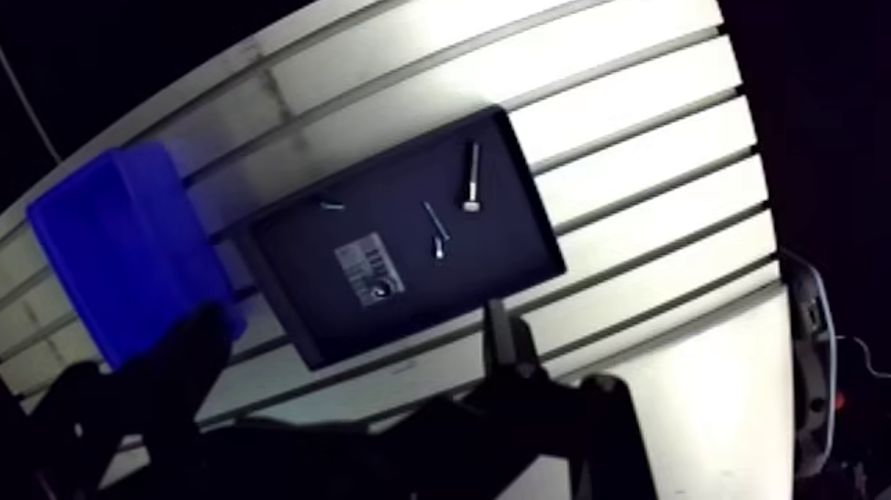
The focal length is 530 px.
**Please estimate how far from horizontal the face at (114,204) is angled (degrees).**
2 degrees

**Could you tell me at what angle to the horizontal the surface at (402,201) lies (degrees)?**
1 degree

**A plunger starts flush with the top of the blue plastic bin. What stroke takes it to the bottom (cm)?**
7 cm

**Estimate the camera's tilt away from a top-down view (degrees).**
20 degrees

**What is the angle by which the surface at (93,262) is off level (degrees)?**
88 degrees

